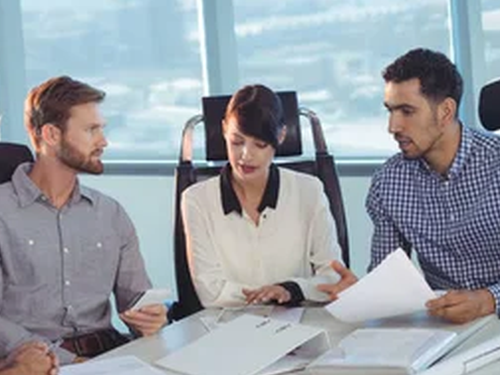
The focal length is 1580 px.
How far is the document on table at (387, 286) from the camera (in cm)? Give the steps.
Endpoints: (334, 319), (411, 260)
Actual size ~ 24.0 cm
Apparent size = sqrt((411 - 334)**2 + (319 - 260)**2) = 97 px
Distance = focal length * actual size / apparent size = 1580 * 24.0 / 97 = 390.9 cm
